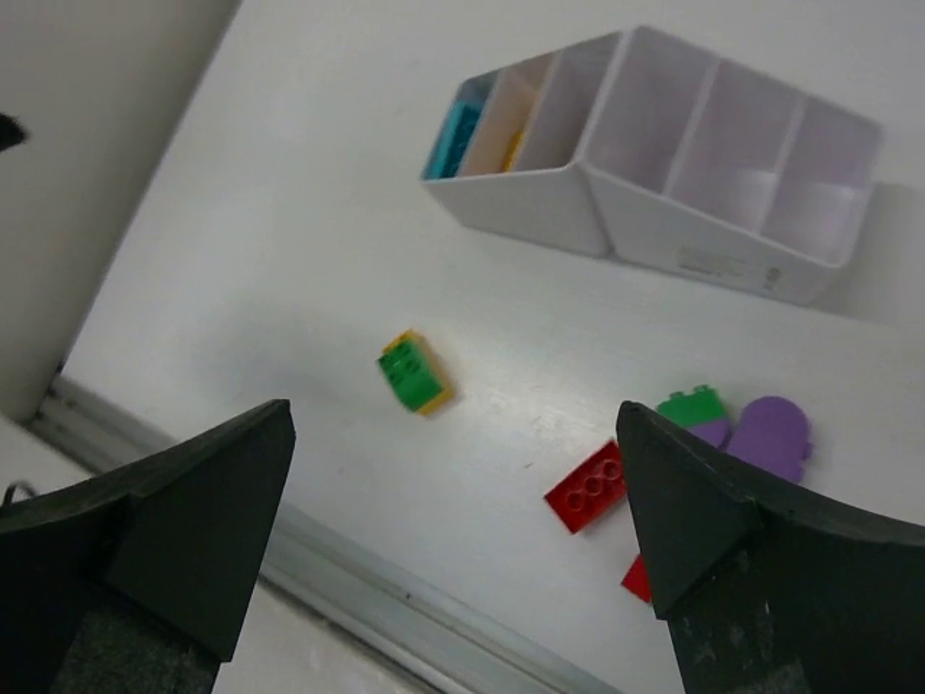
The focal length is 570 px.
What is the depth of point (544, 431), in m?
0.419
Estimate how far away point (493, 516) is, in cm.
41.6
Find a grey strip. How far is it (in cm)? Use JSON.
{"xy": [363, 593], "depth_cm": 44.3}
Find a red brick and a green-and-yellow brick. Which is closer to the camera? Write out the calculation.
Red brick: pixel (591, 487), depth ≈ 37.8 cm
Green-and-yellow brick: pixel (415, 370), depth ≈ 42.9 cm
Depths: 37.8 < 42.9
Closer: red brick
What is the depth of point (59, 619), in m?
0.067
